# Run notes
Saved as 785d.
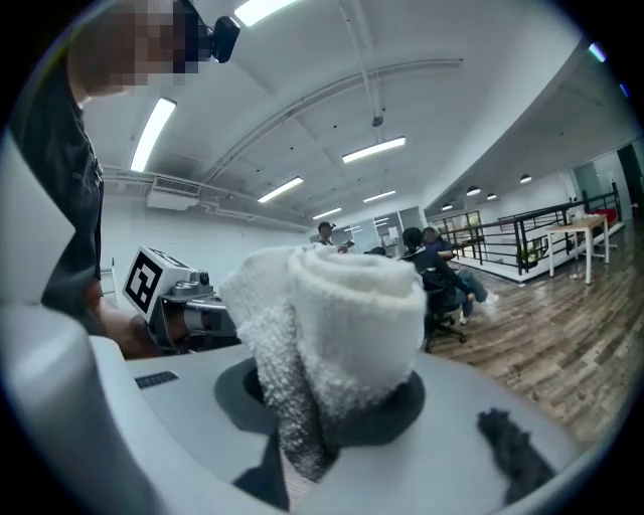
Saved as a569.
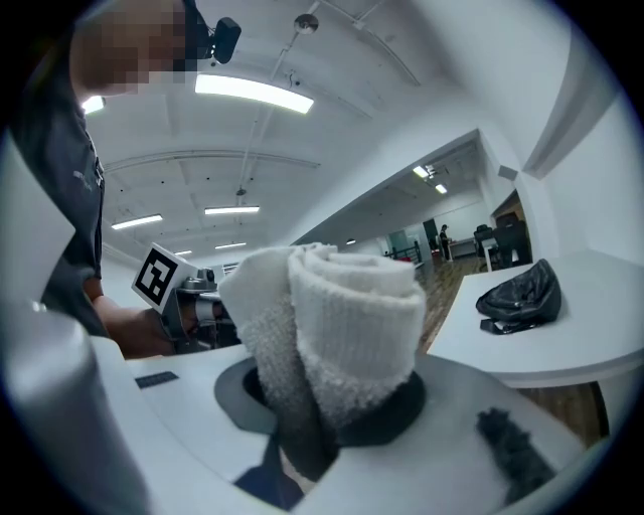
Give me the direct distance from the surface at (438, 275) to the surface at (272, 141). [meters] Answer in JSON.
{"value_m": 5.38}
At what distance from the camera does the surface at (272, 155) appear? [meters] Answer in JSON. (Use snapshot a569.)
{"value_m": 2.56}
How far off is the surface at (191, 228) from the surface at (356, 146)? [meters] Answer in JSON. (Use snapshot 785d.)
{"value_m": 4.49}
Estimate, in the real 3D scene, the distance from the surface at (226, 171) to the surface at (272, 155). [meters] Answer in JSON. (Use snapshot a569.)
{"value_m": 1.21}
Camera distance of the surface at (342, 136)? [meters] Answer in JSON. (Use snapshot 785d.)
{"value_m": 2.89}
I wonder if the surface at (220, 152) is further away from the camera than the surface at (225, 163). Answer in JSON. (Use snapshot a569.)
{"value": false}
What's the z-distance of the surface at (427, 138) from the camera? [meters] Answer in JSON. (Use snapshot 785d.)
{"value_m": 3.02}
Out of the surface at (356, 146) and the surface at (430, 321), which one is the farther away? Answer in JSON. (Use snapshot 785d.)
{"value": "surface at (356, 146)"}
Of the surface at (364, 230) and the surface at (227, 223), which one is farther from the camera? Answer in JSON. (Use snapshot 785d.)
{"value": "surface at (364, 230)"}
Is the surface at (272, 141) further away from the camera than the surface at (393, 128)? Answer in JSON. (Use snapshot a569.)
{"value": true}
